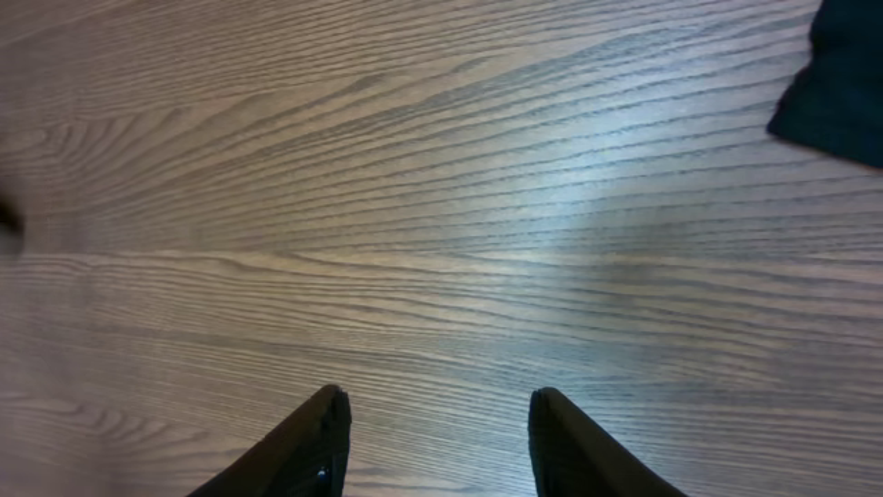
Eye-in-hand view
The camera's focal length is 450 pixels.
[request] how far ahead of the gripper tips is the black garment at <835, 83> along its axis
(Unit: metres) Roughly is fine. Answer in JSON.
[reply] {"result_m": 0.15}
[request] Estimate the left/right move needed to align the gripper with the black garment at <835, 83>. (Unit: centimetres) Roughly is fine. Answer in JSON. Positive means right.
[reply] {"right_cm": 18}
